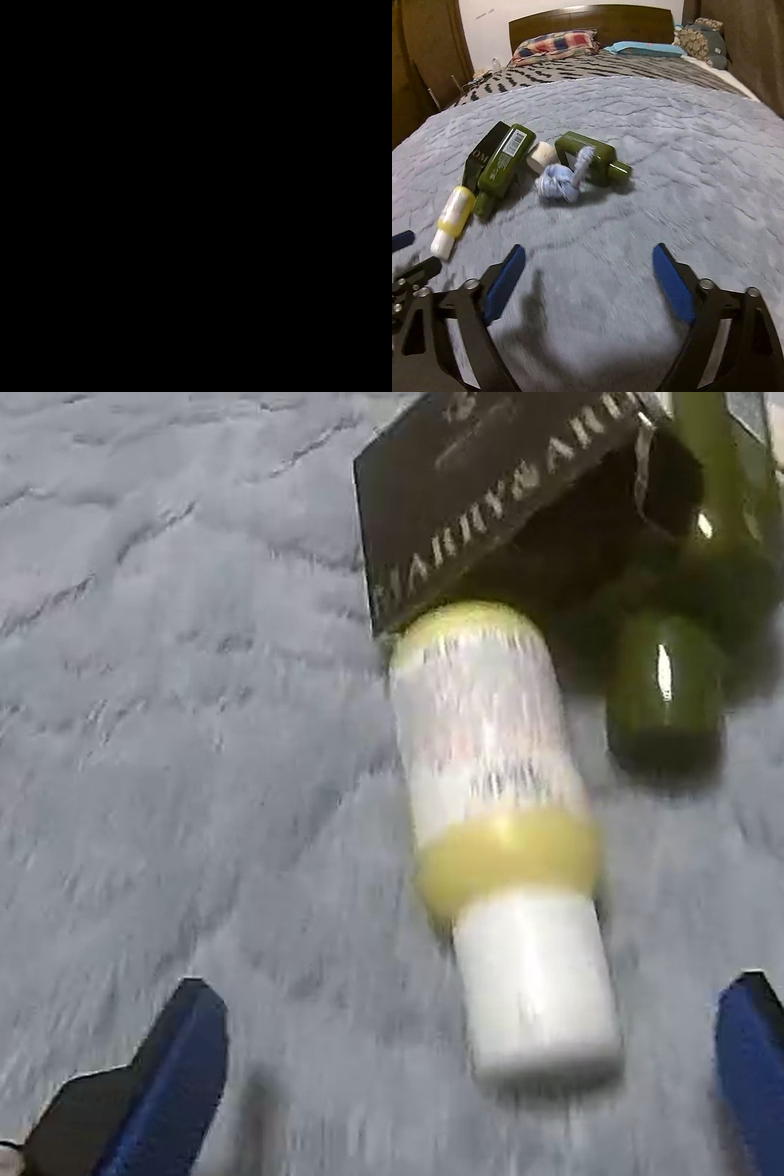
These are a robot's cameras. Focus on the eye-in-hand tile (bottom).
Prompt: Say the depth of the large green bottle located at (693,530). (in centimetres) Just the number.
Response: 15.1

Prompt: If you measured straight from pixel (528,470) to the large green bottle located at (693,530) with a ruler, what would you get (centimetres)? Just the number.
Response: 3.4

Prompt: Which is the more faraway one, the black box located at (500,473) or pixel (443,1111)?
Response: black box located at (500,473)

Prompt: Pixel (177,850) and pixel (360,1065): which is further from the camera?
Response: pixel (177,850)

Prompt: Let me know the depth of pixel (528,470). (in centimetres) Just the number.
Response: 16.0

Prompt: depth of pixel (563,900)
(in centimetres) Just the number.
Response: 12.8

